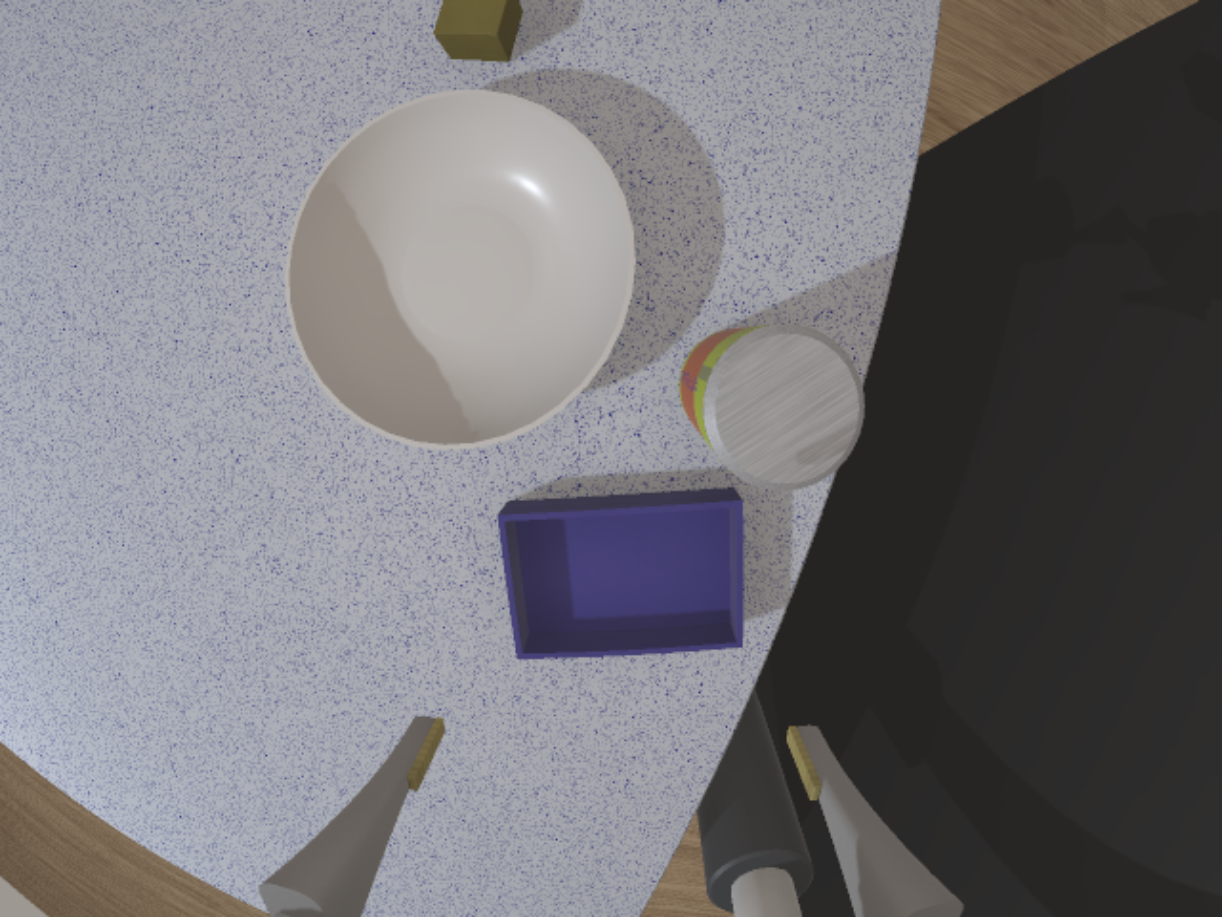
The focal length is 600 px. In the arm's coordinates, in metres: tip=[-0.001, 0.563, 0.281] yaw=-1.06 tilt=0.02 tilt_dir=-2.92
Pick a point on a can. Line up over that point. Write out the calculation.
Can: pixel (774, 404)
Spot straight below the gripper: (623, 511)
Error right in the image ≈ 0.056 m
Error up in the image ≈ 0.077 m
Image right, in the arm's axes = (cos(yaw), sin(yaw)) = (cos(-1.06), sin(-1.06)) = (0.489, -0.872)
Image up, in the arm's axes = (-sin(yaw), cos(yaw)) = (0.872, 0.489)
Move = error right × image right + error up × image up = 0.056 × (0.489, -0.872) + 0.077 × (0.872, 0.489) = (0.095, -0.011) m
Target = tip + move = (-0.001, 0.563) + (0.095, -0.011) = (0.094, 0.552) m
Distance to move = √(0.095² + (-0.011)²) = 0.096 m
Lined up already (within 0.02 m)? 0.096 ≥ 0.02, so no
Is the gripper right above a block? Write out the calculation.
Block: pixel (478, 29)
Spot straight below the gripper: (623, 511)
Error right in the image ≈ -0.085 m
Error up in the image ≈ 0.278 m
Image right, in the arm's axes = (cos(yaw), sin(yaw)) = (cos(-1.06), sin(-1.06)) = (0.489, -0.872)
Image up, in the arm's axes = (-sin(yaw), cos(yaw)) = (0.872, 0.489)
Move = error right × image right + error up × image up = -0.085 × (0.489, -0.872) + 0.278 × (0.872, 0.489) = (0.201, 0.210) m
Target = tip + move = (-0.001, 0.563) + (0.201, 0.210) = (0.200, 0.773) m
Distance to move = √(0.201² + 0.210²) = 0.291 m
Lined up (within 0.02 m)? 0.291 ≥ 0.02, so no
